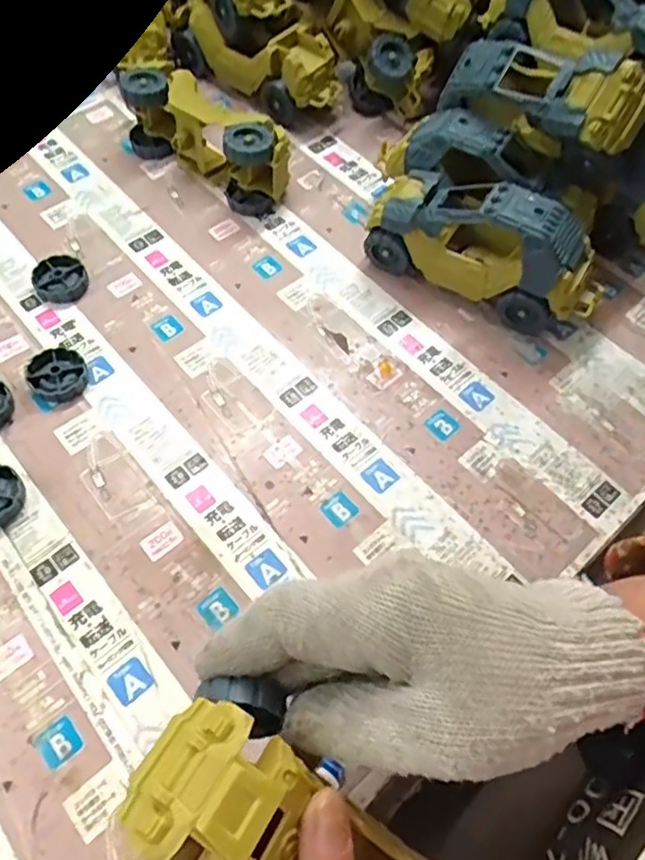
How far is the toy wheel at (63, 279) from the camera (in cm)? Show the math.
Edge pixels: (30, 278), (89, 278)
Actual size: about 4.4 cm
Size in pixels = 89 - 30 = 59 px
Focal length: about 620 px
Distance from the camera = focal length * actual size / size in pixels = 620 * 4.4 / 59 = 46.2 cm
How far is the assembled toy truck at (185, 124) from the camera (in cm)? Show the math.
Edge pixels: (118, 86), (288, 182)
Actual size: about 16.3 cm
Size in pixels = sqrt((288 - 118)^2 + (182 - 86)^2) = 195 px
Distance from the camera = focal length * actual size / size in pixels = 620 * 16.3 / 195 = 51.8 cm
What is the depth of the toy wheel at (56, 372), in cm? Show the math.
Edge pixels: (24, 375), (89, 375)
Actual size: about 4.4 cm
Size in pixels = 89 - 24 = 65 px
Distance from the camera = focal length * actual size / size in pixels = 620 * 4.4 / 65 = 42.0 cm
